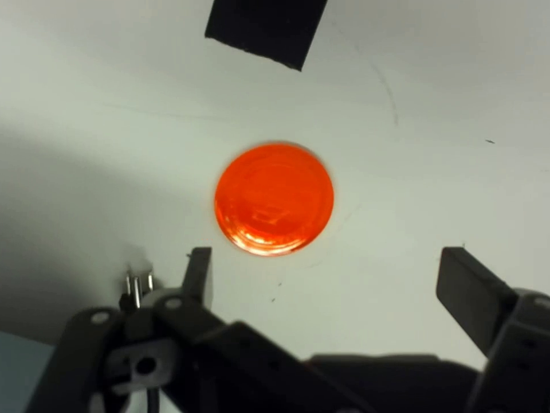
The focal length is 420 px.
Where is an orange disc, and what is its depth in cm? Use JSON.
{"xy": [274, 195], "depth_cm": 23.2}
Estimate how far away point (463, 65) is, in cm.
21.2
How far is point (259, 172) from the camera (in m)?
0.23
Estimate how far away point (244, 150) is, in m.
0.22
